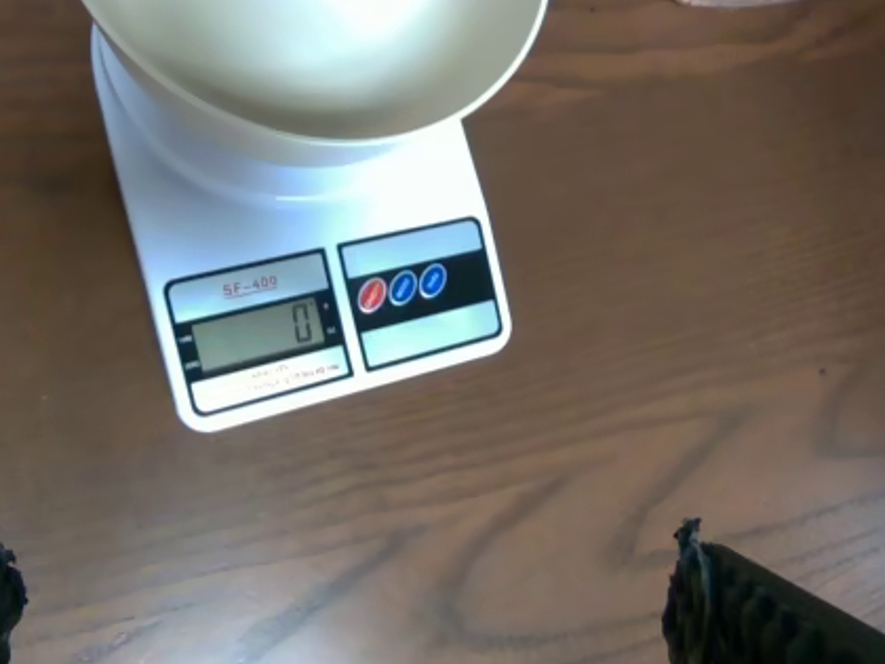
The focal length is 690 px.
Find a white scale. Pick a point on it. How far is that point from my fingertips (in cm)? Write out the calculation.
Where the fingertips would meet: pixel (342, 580), depth ≈ 9.5 cm
White scale: pixel (327, 294), depth ≈ 28.8 cm
Ahead = object depth - fingertip depth = 28.8 - 9.5 = 19.3 cm
Right of the fingertips ≈ -0.8 cm
Down from the fingertips ≈ -5.2 cm
Straight-line distance = √(ahead² + right² + down²) = √(19.3² + (-0.8)² + (-5.2)²) = 20.0 cm
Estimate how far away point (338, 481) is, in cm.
29.7
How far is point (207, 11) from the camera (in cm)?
27.0
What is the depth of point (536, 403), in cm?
32.7
